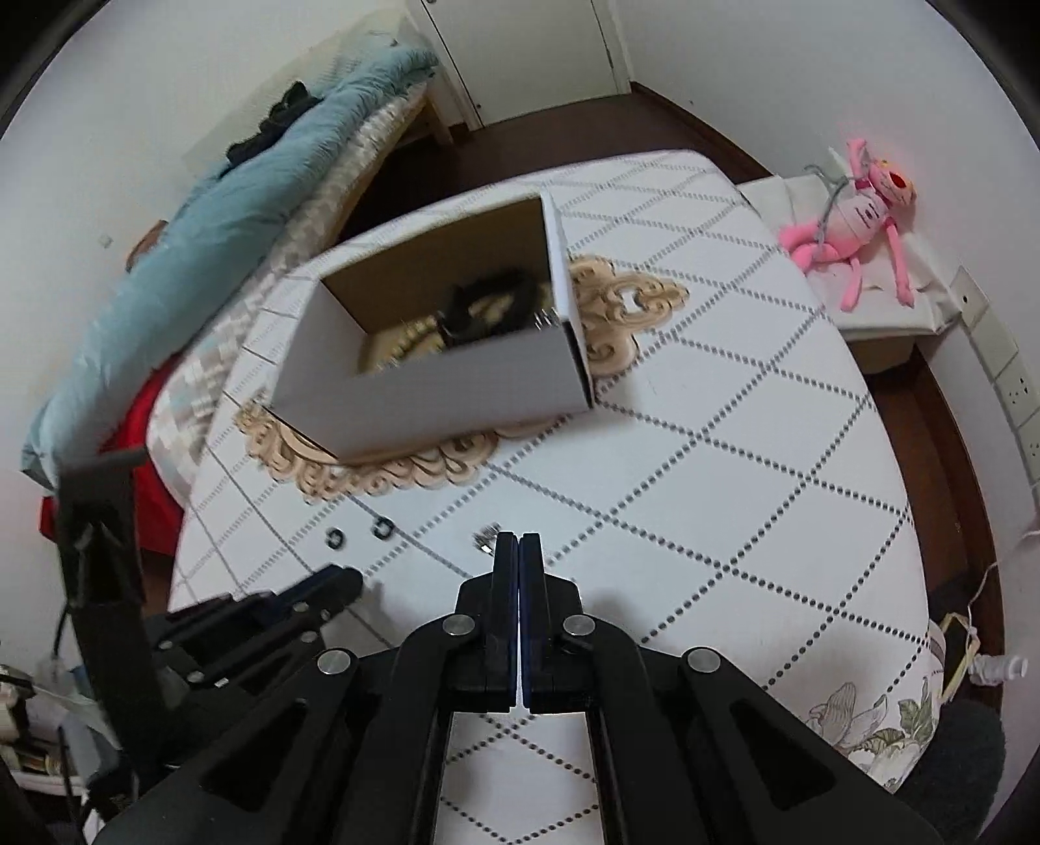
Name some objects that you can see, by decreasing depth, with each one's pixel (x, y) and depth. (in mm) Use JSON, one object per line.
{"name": "brown ornate placemat", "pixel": [613, 307], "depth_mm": 242}
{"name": "small black ring", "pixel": [335, 539], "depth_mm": 227}
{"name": "small black ring", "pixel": [383, 528], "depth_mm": 220}
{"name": "white cardboard box", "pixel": [320, 391], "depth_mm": 189}
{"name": "small silver metal object", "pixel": [454, 624], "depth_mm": 80}
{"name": "small silver metal object", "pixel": [580, 625], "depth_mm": 79}
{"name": "small silver metal object", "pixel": [333, 662], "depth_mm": 64}
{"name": "small silver metal object", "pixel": [701, 660], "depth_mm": 64}

